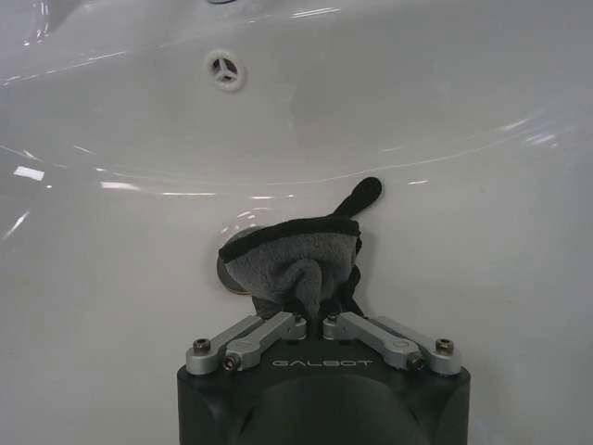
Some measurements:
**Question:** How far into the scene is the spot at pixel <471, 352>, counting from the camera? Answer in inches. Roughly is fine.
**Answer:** 8 inches.

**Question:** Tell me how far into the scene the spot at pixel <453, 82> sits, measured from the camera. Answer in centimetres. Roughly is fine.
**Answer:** 21 centimetres.

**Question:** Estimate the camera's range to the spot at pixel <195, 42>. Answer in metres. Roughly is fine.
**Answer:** 0.24 metres.

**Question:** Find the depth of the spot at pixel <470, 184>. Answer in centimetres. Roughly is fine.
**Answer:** 23 centimetres.

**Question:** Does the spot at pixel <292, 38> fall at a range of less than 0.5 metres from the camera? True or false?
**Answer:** True.

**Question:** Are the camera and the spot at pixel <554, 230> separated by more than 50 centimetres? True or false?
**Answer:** False.

